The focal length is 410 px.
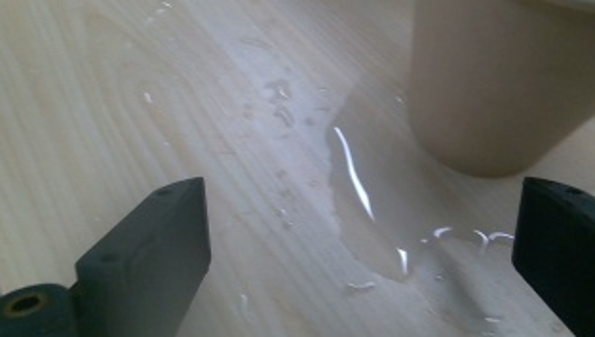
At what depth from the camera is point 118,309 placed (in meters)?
0.07

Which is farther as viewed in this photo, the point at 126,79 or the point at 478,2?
the point at 126,79

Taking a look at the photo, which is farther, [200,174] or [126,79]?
[126,79]

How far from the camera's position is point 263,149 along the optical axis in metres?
0.15

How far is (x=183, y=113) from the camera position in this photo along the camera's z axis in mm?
164

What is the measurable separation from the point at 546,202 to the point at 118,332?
0.08 metres

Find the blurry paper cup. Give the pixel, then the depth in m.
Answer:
(538,61), 0.082 m

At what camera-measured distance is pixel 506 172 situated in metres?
0.13

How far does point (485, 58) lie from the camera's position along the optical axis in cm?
9.0

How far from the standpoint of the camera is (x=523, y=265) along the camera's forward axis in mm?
90

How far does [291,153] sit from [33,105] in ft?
0.36

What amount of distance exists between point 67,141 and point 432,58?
0.448ft

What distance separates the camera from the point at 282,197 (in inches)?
5.65

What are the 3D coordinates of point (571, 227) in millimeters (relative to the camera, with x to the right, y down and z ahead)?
(52, 11, 75)

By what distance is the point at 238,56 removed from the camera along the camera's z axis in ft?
0.57

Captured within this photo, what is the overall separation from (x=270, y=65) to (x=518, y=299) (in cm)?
12.4

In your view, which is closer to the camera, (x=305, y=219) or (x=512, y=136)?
(x=512, y=136)

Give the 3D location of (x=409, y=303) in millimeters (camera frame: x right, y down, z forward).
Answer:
(35, 42, 124)
